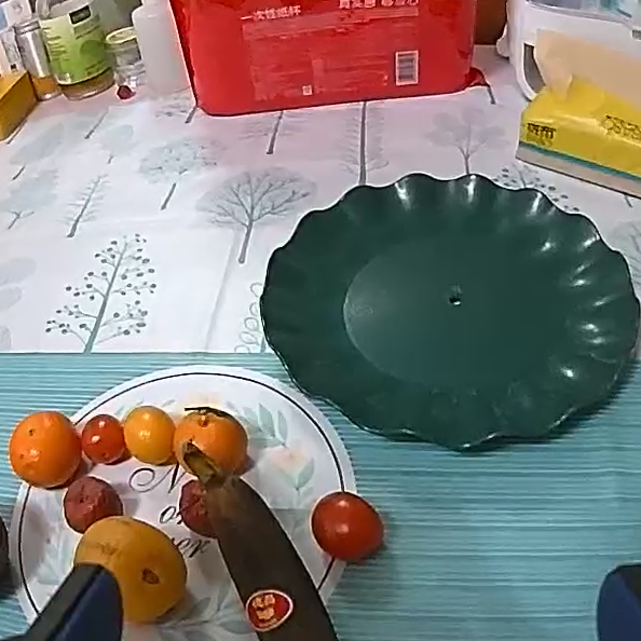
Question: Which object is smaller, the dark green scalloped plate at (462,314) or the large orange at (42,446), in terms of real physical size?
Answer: the large orange

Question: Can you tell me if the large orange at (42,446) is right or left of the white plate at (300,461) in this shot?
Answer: left

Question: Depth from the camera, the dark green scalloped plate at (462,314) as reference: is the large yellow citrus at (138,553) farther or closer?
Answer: closer

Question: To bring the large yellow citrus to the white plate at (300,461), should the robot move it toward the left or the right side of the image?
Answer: right

